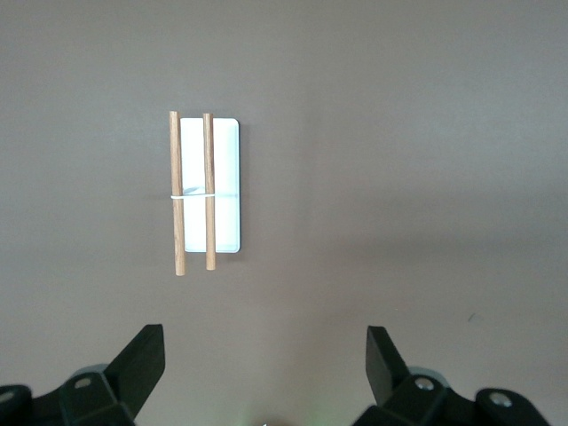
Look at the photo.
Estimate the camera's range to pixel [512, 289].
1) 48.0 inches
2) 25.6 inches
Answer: 2) 25.6 inches
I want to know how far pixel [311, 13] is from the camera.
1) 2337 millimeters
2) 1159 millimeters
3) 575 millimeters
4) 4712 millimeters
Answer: 3) 575 millimeters
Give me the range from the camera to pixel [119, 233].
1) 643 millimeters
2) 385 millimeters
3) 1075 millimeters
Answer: 1) 643 millimeters
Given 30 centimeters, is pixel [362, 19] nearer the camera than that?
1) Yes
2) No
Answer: 2) No
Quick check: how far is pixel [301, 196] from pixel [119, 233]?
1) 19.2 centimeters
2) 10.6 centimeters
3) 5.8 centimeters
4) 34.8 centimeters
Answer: 4) 34.8 centimeters
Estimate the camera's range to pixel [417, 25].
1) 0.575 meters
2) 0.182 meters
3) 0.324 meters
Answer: 1) 0.575 meters
